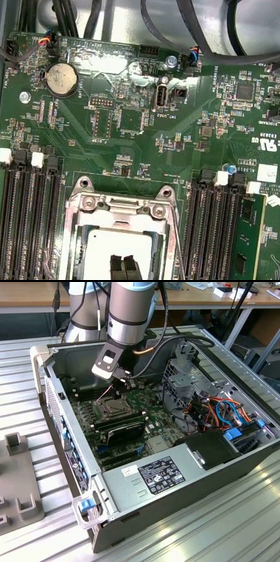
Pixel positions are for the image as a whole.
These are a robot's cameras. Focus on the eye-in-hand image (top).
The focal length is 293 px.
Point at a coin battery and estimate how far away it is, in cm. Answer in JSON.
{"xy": [62, 79], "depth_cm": 19.2}
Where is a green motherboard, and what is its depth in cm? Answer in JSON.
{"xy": [124, 121], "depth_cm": 20.0}
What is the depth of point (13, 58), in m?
0.181
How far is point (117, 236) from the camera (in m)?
0.192
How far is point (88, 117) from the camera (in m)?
0.199
